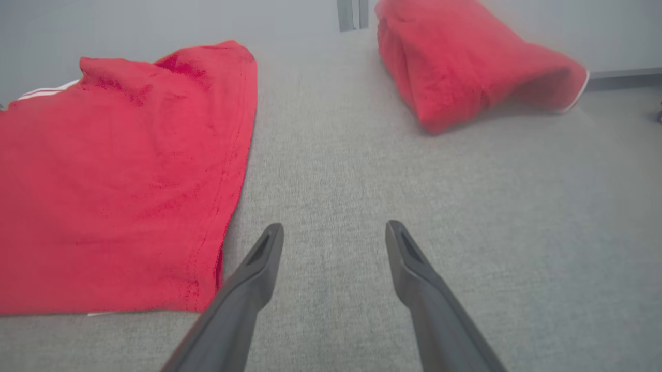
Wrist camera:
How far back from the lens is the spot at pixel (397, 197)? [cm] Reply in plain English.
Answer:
Approximately 16.1 centimetres.
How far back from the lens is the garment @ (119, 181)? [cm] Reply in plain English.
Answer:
Approximately 19.3 centimetres.
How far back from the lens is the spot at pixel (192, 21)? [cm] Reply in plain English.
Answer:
Approximately 55.3 centimetres.
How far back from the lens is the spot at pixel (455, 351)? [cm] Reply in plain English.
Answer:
Approximately 5.7 centimetres.
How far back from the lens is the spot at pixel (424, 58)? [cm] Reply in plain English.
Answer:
Approximately 17.6 centimetres.
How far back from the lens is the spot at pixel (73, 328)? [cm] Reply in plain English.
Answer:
Approximately 13.7 centimetres.
